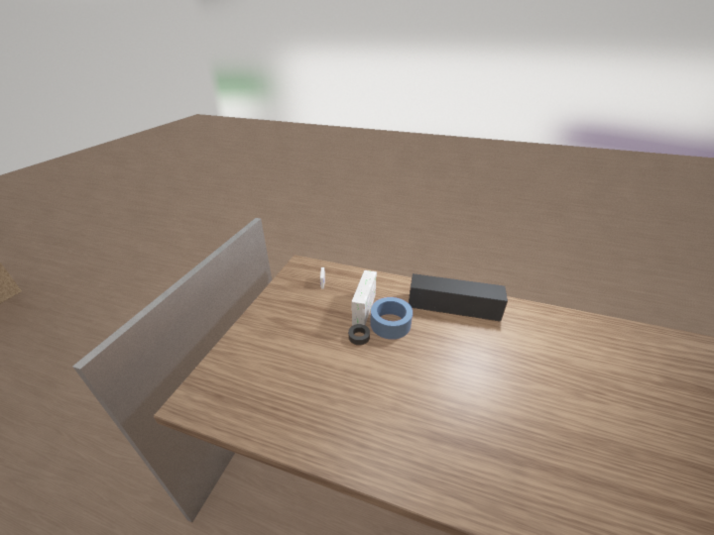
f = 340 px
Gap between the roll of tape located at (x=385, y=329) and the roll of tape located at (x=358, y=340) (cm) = 1.4 centimeters
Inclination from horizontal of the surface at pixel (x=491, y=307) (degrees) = 90 degrees
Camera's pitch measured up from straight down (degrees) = 54 degrees
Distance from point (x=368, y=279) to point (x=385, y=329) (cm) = 14.8 centimeters
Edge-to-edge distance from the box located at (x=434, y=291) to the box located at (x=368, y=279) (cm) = 9.8 centimeters
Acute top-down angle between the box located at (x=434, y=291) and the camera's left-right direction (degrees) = 13 degrees
